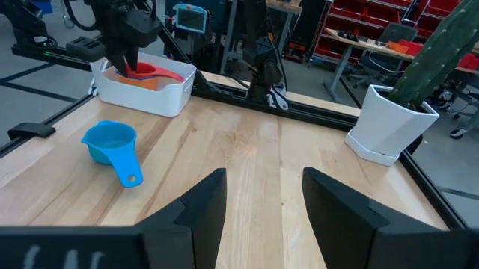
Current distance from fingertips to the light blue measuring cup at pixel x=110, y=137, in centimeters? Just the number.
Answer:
36.3
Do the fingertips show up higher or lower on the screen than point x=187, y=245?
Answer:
higher
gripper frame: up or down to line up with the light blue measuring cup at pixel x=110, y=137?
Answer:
down
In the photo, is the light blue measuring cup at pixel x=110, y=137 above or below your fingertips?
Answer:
above
